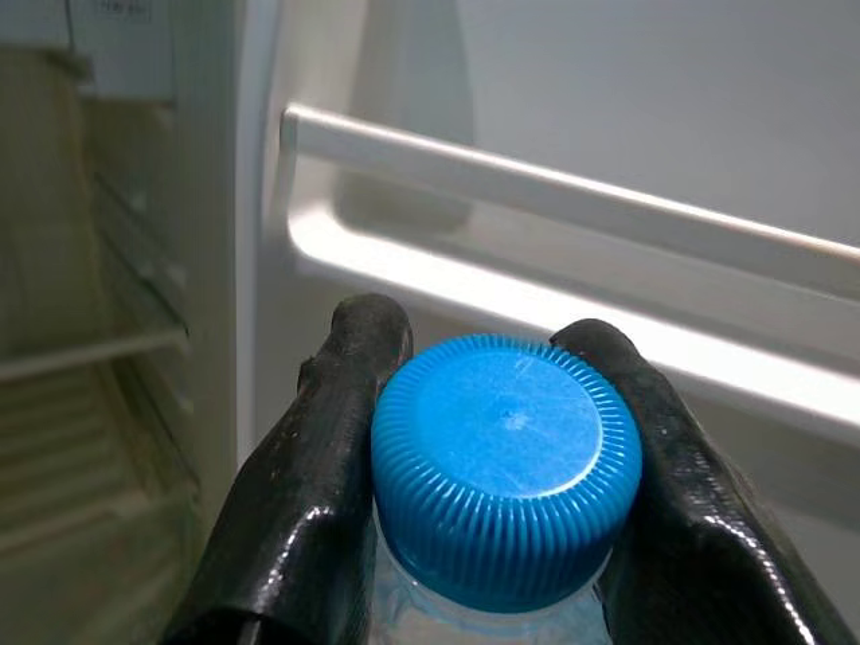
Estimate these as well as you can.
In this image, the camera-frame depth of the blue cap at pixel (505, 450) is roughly 6.2 centimeters.
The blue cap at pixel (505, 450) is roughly 3.1 centimeters across.
